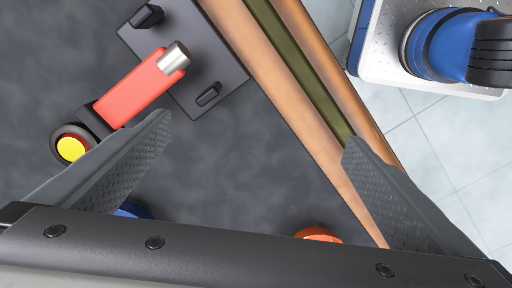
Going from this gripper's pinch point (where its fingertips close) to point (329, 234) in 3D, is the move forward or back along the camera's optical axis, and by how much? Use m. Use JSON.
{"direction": "forward", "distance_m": 0.282}

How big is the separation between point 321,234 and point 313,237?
6.0cm

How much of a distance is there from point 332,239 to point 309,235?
0.079m

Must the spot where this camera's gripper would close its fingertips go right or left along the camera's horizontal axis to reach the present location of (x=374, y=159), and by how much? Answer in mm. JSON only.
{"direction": "right", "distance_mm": 69}

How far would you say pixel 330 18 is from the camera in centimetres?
113.7

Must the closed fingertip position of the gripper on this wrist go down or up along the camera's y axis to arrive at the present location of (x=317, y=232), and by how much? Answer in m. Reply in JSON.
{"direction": "down", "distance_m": 0.159}

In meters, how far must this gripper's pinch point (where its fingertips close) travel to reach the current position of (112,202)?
0.111

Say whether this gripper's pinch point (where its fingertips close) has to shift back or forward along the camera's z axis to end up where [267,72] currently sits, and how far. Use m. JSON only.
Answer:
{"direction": "forward", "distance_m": 0.229}

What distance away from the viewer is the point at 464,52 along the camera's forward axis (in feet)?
2.246

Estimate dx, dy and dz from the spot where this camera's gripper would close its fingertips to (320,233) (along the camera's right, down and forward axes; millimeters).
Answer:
(110, 160, 279)

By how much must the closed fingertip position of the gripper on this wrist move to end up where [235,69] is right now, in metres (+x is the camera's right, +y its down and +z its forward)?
(-0.032, -0.105, 0.206)

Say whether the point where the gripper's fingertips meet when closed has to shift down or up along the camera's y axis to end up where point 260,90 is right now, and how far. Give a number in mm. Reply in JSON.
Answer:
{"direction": "up", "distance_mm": 79}

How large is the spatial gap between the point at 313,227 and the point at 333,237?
4.1cm

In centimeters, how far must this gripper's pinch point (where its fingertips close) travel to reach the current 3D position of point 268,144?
26.7

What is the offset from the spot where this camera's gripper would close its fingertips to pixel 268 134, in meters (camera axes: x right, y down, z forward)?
(0.019, -0.011, 0.260)

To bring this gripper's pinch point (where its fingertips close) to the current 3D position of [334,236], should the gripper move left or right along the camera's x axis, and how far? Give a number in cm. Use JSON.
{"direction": "right", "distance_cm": 13.5}

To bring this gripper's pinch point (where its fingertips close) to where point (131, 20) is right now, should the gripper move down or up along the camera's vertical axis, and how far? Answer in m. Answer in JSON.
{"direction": "up", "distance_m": 0.146}

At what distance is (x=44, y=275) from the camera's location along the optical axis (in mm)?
56

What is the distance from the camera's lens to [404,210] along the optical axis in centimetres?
12.5

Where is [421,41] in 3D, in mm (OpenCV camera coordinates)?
(456, -283, 775)
